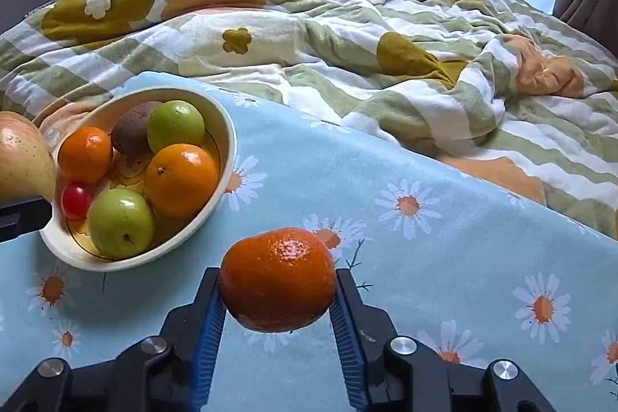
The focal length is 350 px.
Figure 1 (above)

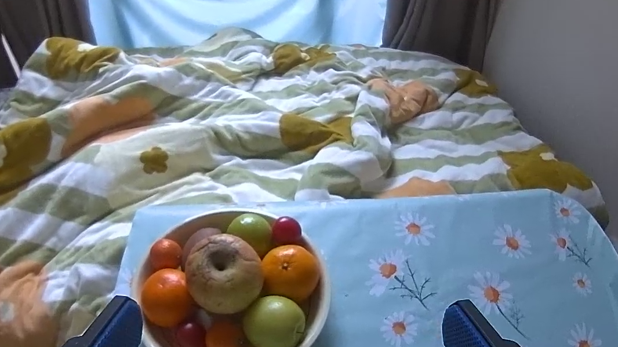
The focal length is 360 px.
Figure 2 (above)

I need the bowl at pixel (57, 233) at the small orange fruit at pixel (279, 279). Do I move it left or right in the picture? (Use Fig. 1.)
Right.
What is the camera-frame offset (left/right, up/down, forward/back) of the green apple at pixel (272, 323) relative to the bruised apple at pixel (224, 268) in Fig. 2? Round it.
Right: 0.04 metres, down: 0.04 metres, back: 0.01 metres.
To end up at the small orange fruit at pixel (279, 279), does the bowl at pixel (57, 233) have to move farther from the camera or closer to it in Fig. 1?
Closer.
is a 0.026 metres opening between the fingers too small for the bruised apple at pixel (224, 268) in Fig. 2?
Yes.
